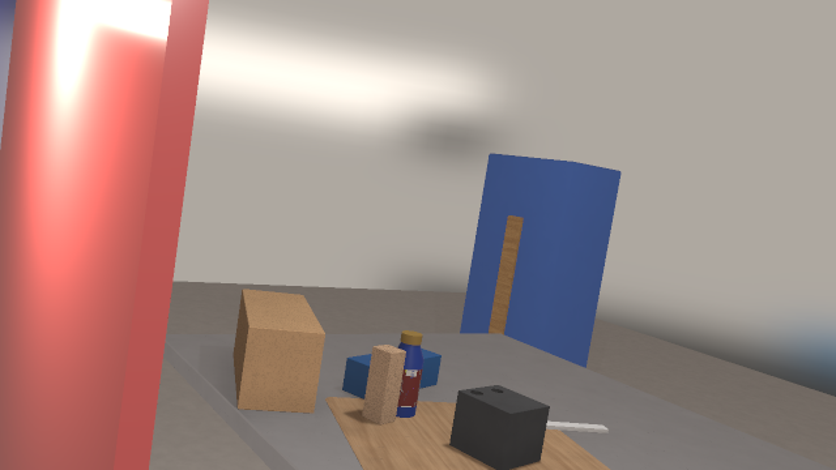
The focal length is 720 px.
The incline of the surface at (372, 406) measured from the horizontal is 90 degrees.
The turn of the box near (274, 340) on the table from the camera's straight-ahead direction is 17 degrees.
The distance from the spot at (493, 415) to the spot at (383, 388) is 160 mm.
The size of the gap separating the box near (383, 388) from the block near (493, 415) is 92 mm.
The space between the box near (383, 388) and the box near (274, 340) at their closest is 66 mm.
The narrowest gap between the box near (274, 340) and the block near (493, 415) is 187 mm.
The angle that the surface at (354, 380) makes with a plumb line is 0 degrees.
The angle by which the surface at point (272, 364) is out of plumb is 0 degrees.
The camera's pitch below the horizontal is 5 degrees.
